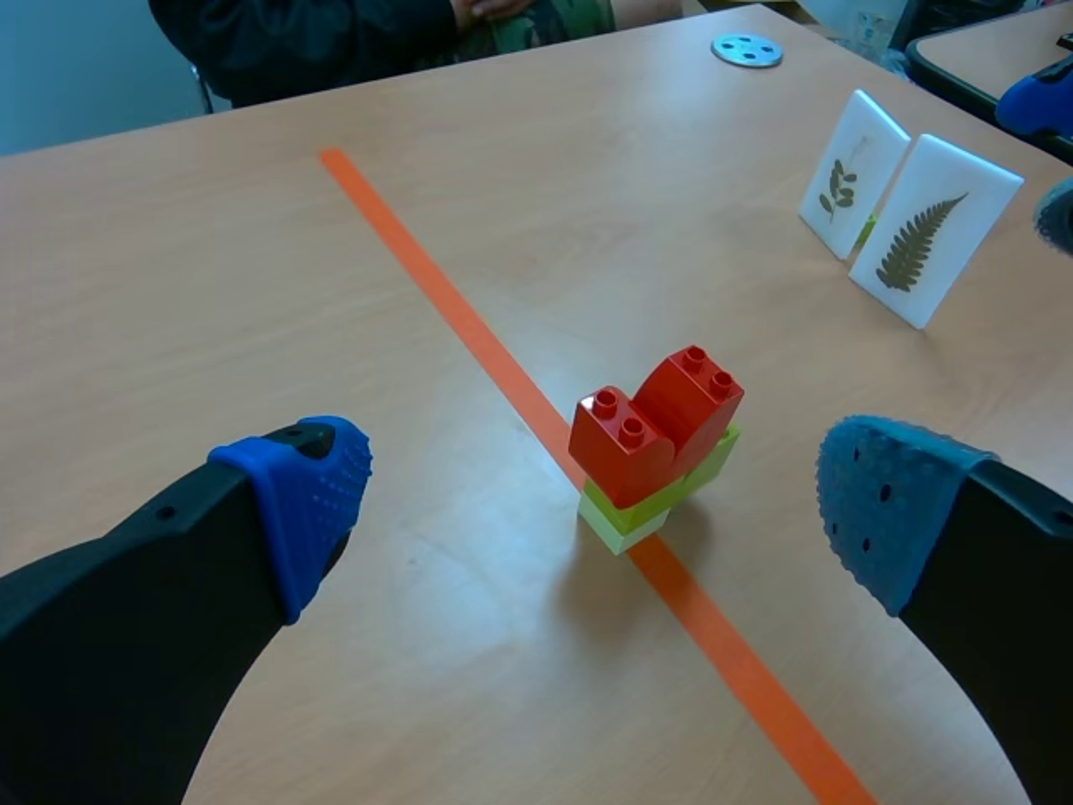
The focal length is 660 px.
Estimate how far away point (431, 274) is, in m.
0.426
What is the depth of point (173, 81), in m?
0.928
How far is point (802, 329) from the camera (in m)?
0.420
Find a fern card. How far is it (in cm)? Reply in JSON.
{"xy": [926, 228], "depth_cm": 41.0}
